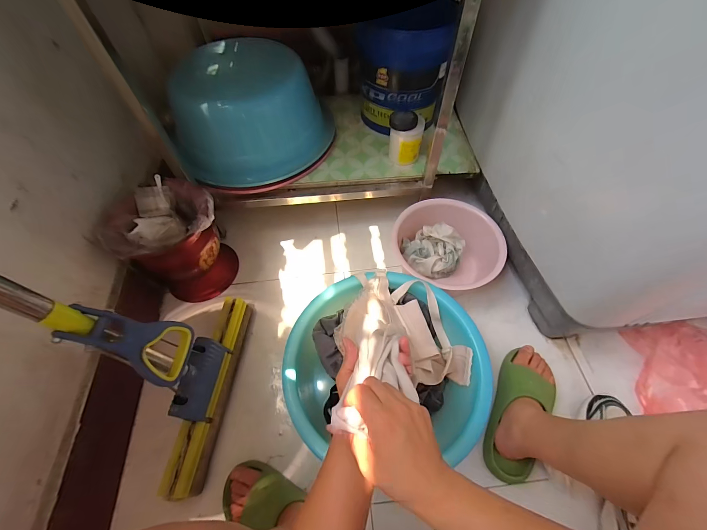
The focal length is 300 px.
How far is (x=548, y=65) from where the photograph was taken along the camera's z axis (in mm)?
519

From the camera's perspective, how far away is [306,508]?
30.8cm

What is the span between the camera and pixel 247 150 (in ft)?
2.50

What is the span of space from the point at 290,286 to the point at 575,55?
2.376 ft

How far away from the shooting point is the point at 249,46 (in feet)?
2.53

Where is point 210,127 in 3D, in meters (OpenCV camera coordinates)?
(-0.332, -0.319, 0.703)

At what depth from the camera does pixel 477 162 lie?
82.2cm

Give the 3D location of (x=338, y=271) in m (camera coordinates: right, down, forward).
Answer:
(-0.040, 0.018, 0.824)

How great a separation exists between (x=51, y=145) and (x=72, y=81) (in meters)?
0.17

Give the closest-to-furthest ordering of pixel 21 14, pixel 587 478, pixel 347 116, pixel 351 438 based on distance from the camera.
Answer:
pixel 351 438 < pixel 587 478 < pixel 21 14 < pixel 347 116

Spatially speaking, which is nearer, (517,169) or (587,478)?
(587,478)

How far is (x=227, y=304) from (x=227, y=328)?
0.06m

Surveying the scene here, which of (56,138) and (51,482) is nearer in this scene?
(51,482)

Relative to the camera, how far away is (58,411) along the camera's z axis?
51.6cm

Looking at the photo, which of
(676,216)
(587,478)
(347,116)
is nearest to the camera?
(587,478)

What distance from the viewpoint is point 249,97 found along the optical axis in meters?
0.72

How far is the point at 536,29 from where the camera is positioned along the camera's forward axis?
53.2 centimetres

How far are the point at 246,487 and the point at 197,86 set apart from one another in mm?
848

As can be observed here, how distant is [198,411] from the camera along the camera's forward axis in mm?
575

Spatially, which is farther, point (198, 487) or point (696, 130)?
point (198, 487)

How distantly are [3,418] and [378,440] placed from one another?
55.3cm

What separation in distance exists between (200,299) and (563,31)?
0.92 metres

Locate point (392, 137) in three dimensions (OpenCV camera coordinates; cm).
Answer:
(10.3, -33.3, 79.3)
